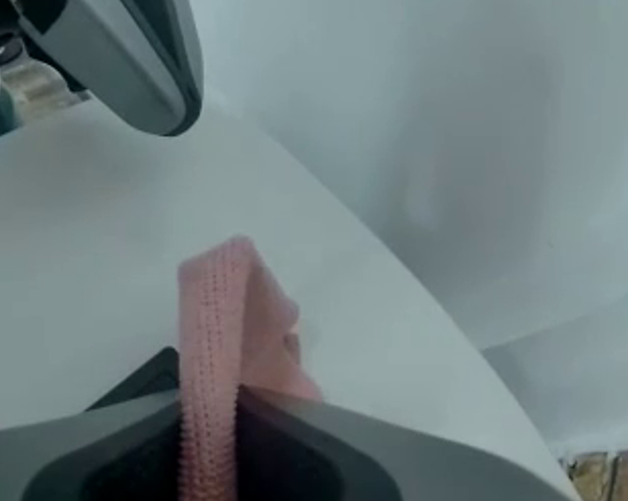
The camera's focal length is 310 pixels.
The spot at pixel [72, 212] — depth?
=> 0.133 m
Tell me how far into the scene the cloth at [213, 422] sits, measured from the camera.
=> 0.078 m
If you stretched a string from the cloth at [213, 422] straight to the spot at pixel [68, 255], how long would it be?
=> 0.116 m
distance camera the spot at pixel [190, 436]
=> 0.075 m
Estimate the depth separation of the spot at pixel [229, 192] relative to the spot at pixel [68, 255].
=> 0.066 m
